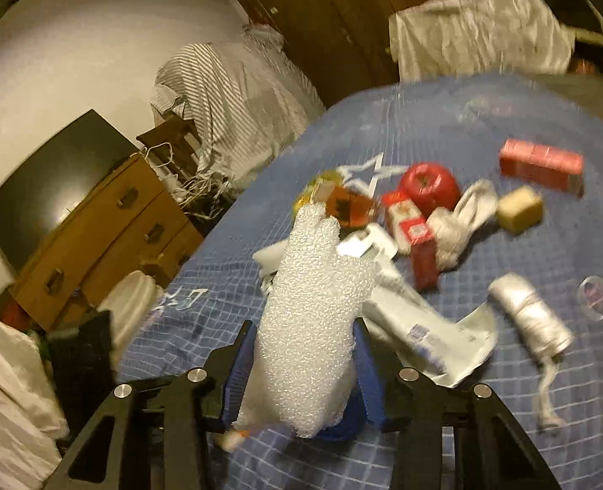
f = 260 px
farther item, point <506, 211> vs the crumpled grey mailer bag at <425, 329>:
point <506, 211>
farther item, the yellow sponge at <518, 208> vs the wooden dresser at <105, 242>:
wooden dresser
farther item, the white foam wrap sheet at <316, 321> vs the red apple at <430, 183>:
red apple
farther item, the white sock at <463, 220> vs the small orange carton at <349, 205>:
small orange carton
farther item, point <297, 251> vs point <199, 382>:
point <297, 251>
